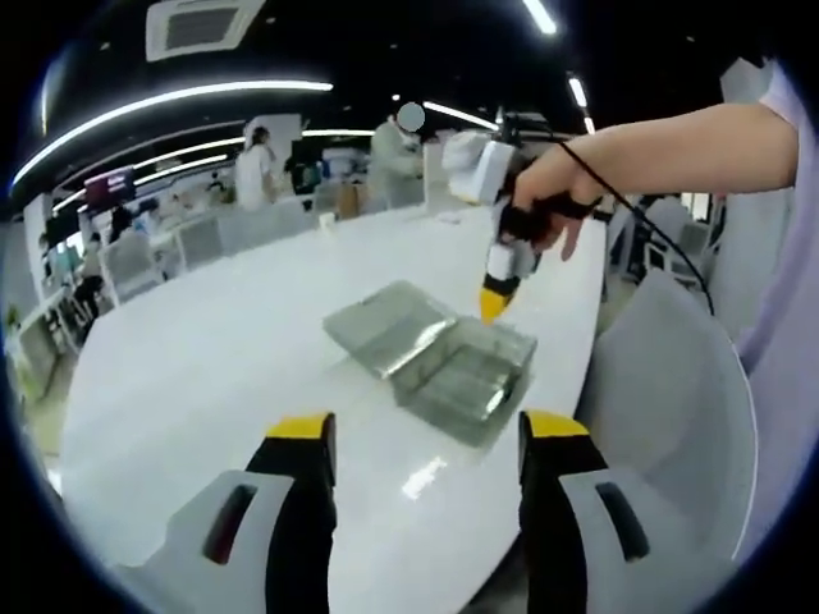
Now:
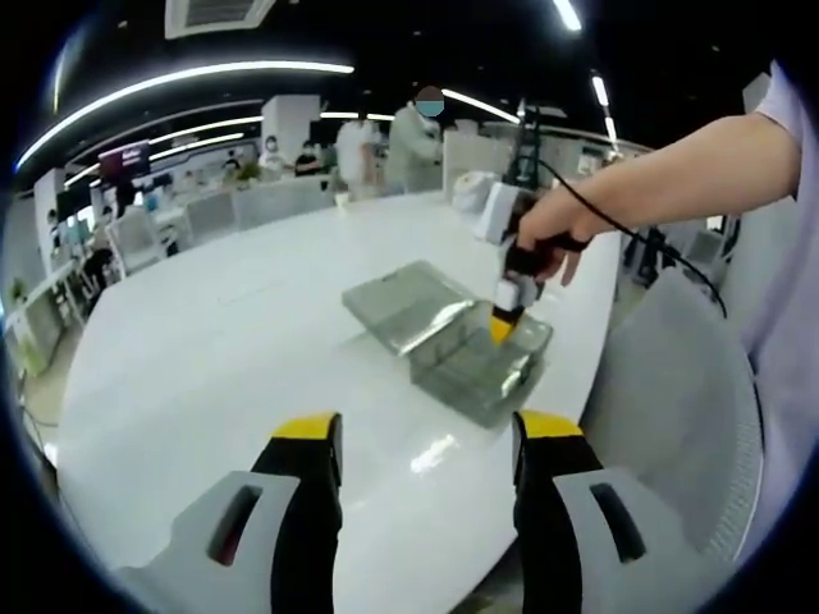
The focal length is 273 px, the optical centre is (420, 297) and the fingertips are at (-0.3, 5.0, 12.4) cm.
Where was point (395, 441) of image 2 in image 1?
[384, 462]
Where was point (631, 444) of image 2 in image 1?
[624, 453]
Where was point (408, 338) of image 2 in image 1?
[392, 360]
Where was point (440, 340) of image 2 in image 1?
[424, 361]
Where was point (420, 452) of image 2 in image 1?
[409, 473]
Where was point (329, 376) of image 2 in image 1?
[315, 402]
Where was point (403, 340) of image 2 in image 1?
[387, 363]
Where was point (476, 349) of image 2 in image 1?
[460, 367]
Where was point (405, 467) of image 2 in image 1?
[395, 487]
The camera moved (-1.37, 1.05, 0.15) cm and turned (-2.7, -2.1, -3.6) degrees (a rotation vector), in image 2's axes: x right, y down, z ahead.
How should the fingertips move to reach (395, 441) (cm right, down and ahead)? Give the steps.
Match in image 1: (384, 462)
Lens distortion: too large to triangulate
Depth by eye ~ 24.0 cm
Right of the camera ~ -2.5 cm
Down from the camera ~ 14.1 cm
Offset = (right, down, depth) - fingertips = (-2.5, 14.1, 24.0) - (-0.3, 5.0, 12.4) = (-2.2, 9.1, 11.6) cm
Is that point where the fingertips would close? no
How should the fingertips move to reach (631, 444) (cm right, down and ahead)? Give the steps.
Match in image 1: (624, 453)
Lens distortion: too large to triangulate
Depth by eye ~ 19.1 cm
Right of the camera ~ 22.5 cm
Down from the camera ~ 15.7 cm
Offset = (right, down, depth) - fingertips = (22.5, 15.7, 19.1) - (-0.3, 5.0, 12.4) = (22.8, 10.7, 6.7) cm
Is that point where the fingertips would close? no
